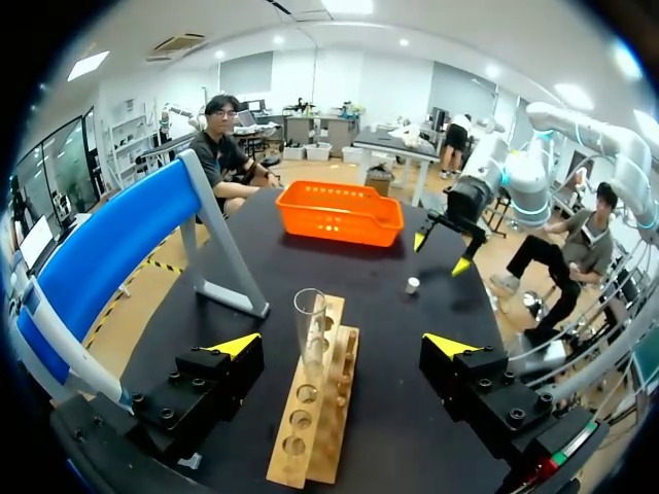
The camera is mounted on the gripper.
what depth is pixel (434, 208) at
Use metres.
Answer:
2.20 m
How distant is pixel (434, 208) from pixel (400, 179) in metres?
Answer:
1.07 m
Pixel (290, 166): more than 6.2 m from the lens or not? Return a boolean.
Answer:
false
